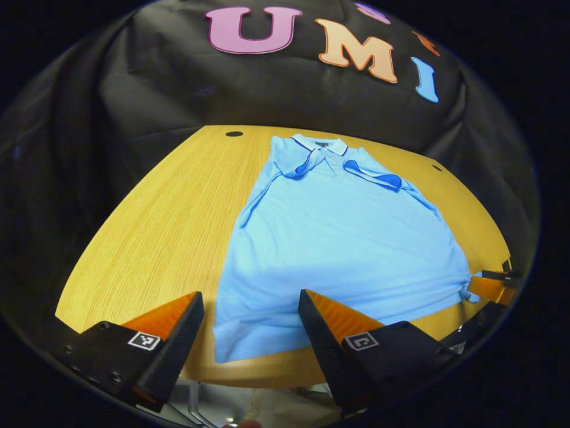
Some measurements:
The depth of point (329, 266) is 19.7 centimeters.
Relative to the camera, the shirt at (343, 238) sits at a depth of 23.4 centimeters.
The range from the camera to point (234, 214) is 24.4 centimeters.
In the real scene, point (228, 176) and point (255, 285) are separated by 22.3 centimeters, point to point.
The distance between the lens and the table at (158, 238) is 18.9 centimeters.
